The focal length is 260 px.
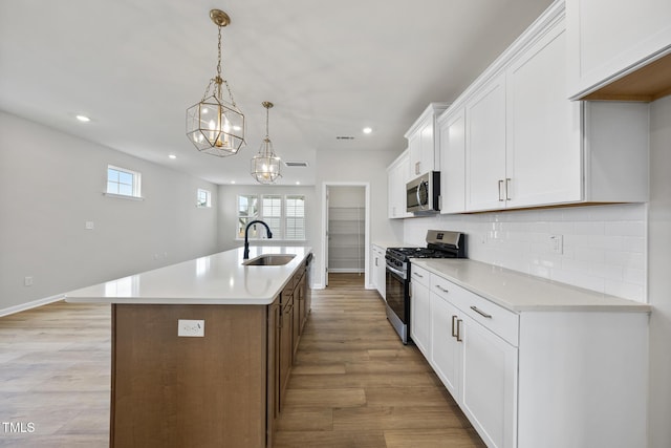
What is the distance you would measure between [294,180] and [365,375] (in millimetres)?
6943

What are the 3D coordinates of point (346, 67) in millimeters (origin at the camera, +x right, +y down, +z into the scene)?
(100, -1425, 2381)

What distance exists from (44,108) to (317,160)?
375 centimetres

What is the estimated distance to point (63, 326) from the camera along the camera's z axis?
122 inches

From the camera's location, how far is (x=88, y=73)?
8.32 feet

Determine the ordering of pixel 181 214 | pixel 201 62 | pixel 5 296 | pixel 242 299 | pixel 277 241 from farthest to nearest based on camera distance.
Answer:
pixel 277 241
pixel 181 214
pixel 5 296
pixel 201 62
pixel 242 299

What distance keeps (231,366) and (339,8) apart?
2232 millimetres

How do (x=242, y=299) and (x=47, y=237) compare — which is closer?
(x=242, y=299)

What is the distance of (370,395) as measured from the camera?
6.36 feet

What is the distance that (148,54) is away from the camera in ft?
7.30

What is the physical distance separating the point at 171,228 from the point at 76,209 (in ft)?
8.44

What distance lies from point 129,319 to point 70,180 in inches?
178

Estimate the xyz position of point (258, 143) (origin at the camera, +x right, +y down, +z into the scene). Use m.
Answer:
(-1.38, -1.45, 4.69)

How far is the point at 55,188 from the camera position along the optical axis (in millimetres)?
3963

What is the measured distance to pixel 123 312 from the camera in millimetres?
1261

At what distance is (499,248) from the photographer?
7.07 feet

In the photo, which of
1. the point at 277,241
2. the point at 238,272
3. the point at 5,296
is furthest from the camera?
the point at 277,241

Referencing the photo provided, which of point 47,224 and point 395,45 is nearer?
point 395,45

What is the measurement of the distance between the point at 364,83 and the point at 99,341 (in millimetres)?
3861

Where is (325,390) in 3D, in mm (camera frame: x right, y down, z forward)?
(-76, 1264, 1979)

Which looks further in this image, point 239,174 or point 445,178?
point 239,174

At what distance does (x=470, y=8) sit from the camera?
172 cm

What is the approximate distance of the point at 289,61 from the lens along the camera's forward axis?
229 centimetres
